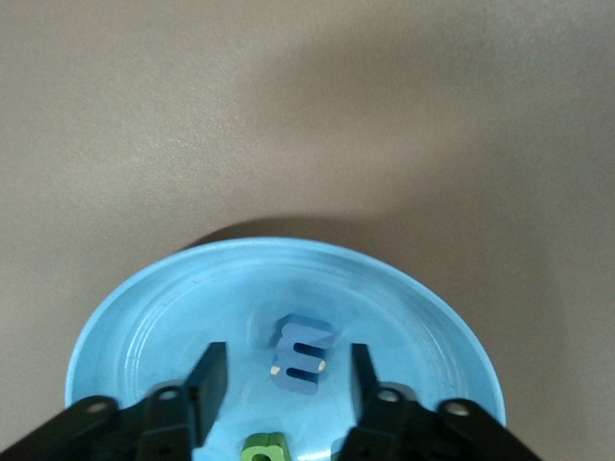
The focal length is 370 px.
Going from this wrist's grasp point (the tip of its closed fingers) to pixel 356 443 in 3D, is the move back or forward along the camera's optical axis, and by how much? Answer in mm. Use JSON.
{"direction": "back", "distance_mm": 78}

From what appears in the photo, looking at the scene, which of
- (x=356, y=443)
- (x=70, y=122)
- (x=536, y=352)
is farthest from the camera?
(x=536, y=352)

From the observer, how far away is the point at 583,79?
0.140 m

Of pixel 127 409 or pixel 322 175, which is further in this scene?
pixel 322 175

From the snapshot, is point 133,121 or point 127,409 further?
point 133,121

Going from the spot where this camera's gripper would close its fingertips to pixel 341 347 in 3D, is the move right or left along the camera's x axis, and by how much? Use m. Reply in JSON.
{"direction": "right", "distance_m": 0.025}

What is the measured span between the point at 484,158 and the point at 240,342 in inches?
5.39

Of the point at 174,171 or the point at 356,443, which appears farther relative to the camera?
the point at 174,171

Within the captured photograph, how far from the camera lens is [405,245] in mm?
164

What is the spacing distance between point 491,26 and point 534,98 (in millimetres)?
32

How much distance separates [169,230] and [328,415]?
12.2 centimetres

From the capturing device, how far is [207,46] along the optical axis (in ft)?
0.473

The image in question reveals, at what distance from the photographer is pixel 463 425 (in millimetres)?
99

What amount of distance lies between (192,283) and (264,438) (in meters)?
0.093

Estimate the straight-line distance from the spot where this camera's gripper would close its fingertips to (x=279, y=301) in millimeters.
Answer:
33

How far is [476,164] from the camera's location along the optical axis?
152 mm

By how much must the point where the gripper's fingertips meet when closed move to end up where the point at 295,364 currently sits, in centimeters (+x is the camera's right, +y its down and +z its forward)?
(0.3, -0.2, 0.8)

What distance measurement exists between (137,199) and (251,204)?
51mm

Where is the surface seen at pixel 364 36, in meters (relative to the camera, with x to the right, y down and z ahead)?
(0.020, -0.075, 0.140)

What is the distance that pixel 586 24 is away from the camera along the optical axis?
0.440 feet

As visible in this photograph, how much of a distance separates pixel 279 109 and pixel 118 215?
0.287 ft

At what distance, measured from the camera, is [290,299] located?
171mm

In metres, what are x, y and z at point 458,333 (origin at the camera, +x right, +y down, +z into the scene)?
(0.059, 0.040, 0.149)

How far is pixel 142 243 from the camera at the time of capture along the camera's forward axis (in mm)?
172

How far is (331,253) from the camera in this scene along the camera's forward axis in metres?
0.138

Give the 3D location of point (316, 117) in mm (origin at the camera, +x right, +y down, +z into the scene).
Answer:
(2, -47, 150)

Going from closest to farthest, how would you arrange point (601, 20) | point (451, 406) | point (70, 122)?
1. point (451, 406)
2. point (601, 20)
3. point (70, 122)
